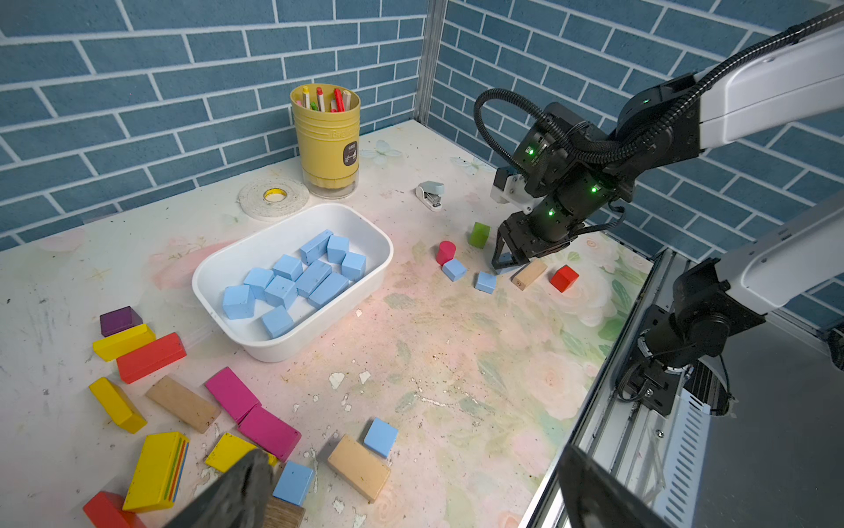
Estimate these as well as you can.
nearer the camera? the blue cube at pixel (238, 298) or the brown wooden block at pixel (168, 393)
the brown wooden block
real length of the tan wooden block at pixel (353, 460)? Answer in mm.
about 58 mm
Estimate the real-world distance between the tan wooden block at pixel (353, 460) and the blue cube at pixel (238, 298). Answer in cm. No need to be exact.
about 24 cm
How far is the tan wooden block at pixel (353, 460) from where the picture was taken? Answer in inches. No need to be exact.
about 12 in
